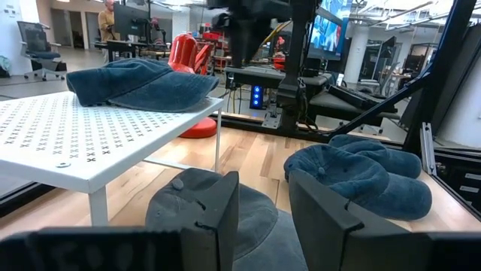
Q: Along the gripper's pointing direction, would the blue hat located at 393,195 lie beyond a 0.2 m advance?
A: yep
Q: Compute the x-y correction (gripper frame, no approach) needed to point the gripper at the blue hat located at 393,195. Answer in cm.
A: Move 24.5 cm to the right and 17.5 cm down.
